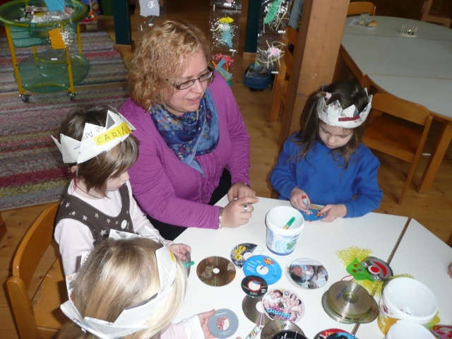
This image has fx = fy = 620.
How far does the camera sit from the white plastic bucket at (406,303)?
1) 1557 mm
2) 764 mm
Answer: 1)
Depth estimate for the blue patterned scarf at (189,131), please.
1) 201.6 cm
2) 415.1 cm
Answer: 1)
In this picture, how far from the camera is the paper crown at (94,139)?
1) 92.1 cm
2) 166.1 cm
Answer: 2)
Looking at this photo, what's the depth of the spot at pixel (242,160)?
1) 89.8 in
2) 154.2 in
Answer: 1)
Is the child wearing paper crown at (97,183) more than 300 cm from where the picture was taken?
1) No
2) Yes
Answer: 1)
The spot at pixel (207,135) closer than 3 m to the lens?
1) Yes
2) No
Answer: 1)
